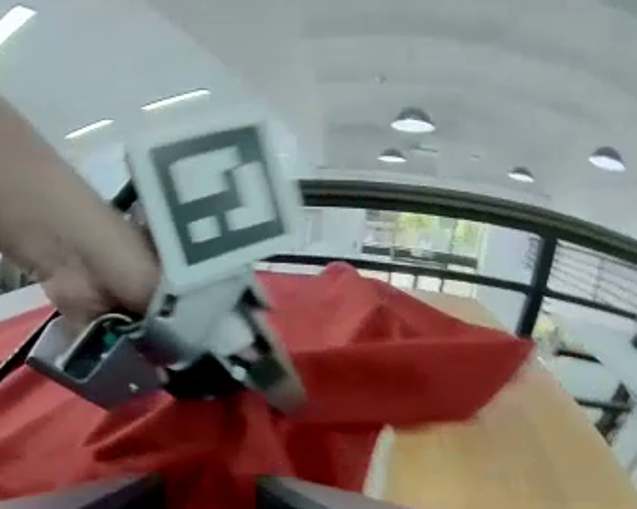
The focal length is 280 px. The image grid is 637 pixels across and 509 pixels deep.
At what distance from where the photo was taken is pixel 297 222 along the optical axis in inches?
5.37

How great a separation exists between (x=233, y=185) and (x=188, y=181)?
0.062 feet

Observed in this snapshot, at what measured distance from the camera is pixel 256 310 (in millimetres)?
146

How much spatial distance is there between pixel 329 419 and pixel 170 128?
0.223 m

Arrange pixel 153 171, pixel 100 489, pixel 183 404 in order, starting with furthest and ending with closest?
1. pixel 183 404
2. pixel 153 171
3. pixel 100 489

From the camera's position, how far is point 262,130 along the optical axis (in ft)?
0.413

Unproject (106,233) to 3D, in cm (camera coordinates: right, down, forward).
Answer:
(-8.9, -1.4, 10.3)

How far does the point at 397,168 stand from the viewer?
7058mm

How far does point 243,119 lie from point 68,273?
0.105 m

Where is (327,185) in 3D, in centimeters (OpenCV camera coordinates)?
(3.1, -20.3, 88.7)

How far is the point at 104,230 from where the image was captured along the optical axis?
4.05 inches

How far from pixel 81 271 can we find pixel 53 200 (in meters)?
0.035

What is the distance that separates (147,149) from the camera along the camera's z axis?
0.319 feet

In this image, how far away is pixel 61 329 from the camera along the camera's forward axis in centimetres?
10.5

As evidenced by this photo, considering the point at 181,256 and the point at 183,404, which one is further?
the point at 183,404

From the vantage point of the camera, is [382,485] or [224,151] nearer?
[224,151]

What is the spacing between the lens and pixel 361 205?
2.917 feet

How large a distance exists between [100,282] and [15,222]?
0.160 feet

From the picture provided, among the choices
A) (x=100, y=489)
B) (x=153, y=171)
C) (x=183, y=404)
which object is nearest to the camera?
(x=100, y=489)

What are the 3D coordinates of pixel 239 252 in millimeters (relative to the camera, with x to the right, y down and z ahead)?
(-33, -2, 120)

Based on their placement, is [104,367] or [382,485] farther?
[382,485]

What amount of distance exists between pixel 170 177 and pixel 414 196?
835mm

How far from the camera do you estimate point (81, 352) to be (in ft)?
0.328
